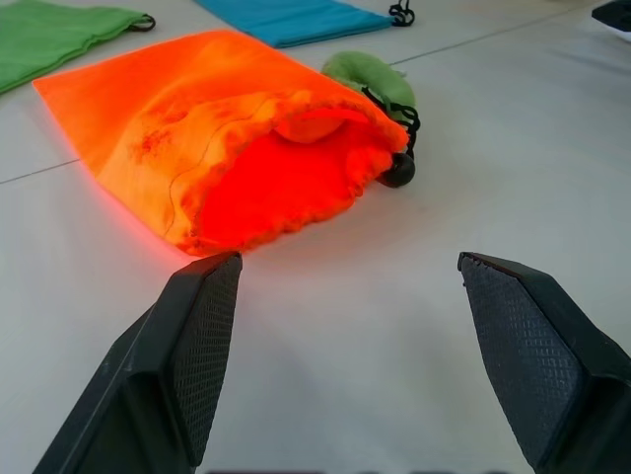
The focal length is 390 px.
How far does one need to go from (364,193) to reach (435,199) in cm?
3.5

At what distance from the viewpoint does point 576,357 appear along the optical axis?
60 millimetres

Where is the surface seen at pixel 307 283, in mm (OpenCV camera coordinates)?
(-3, 18, 150)

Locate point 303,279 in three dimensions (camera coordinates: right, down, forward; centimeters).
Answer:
(-0.5, 1.6, 15.1)

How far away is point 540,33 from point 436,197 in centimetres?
35.7

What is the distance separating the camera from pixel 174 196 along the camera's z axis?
14.5 centimetres

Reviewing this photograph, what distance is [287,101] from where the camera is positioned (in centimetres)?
15.5

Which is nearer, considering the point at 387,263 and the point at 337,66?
the point at 387,263

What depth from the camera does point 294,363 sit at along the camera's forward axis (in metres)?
0.12

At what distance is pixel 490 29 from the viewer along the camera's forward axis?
1.373 ft

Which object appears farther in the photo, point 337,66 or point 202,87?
point 337,66

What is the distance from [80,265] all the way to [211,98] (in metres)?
0.09

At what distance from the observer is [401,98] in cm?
23.0

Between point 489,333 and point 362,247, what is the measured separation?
0.268 ft

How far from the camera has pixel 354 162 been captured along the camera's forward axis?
7.36 inches

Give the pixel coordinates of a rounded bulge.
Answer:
(307, 125)

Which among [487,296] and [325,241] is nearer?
[487,296]

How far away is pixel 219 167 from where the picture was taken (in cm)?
14.1
